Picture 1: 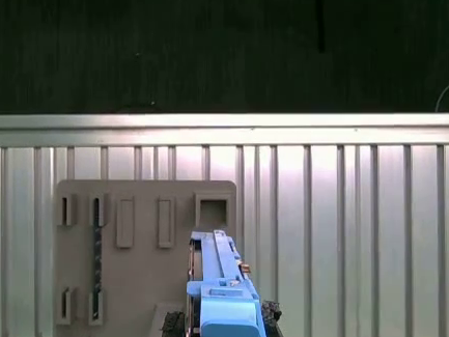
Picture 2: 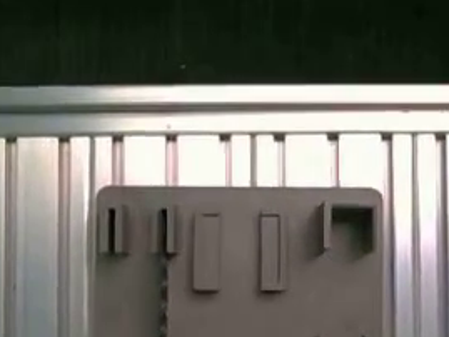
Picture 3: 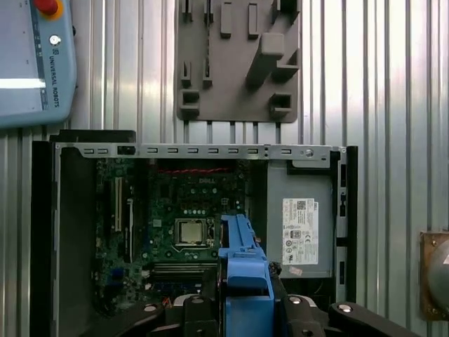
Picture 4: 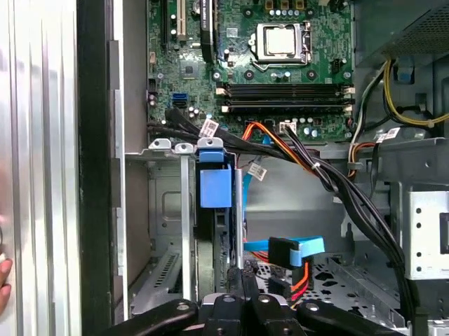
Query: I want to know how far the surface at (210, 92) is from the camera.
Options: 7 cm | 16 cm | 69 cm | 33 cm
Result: 33 cm
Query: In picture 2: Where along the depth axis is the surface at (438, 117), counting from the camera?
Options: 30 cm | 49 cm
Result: 49 cm
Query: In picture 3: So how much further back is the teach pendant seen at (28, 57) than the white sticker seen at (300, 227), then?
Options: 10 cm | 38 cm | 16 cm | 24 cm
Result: 10 cm
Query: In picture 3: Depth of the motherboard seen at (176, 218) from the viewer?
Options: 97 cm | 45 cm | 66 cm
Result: 45 cm
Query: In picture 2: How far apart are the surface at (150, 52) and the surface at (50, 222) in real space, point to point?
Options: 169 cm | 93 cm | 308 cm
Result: 93 cm
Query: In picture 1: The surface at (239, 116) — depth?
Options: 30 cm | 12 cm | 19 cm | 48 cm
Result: 48 cm
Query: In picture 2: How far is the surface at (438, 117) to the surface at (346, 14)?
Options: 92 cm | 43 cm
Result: 92 cm
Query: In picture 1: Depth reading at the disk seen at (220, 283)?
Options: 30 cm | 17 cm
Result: 17 cm
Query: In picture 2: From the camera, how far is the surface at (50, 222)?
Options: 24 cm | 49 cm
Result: 49 cm
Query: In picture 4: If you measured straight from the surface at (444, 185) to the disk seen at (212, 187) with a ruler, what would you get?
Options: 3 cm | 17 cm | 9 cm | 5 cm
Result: 17 cm
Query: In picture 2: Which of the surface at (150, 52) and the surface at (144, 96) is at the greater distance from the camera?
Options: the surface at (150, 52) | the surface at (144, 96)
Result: the surface at (150, 52)
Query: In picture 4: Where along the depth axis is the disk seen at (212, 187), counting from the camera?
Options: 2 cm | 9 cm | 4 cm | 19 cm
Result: 19 cm
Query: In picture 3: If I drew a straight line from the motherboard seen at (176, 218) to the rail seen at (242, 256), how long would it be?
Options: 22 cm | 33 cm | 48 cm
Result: 33 cm
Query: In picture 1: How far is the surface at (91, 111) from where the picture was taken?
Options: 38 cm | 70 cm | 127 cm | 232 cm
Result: 127 cm
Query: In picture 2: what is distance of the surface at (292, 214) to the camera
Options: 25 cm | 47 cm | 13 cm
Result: 47 cm
